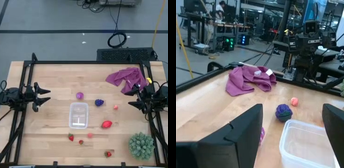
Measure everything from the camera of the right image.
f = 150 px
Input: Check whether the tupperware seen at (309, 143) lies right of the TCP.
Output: yes
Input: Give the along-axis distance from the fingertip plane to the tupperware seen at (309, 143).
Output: 208 millimeters
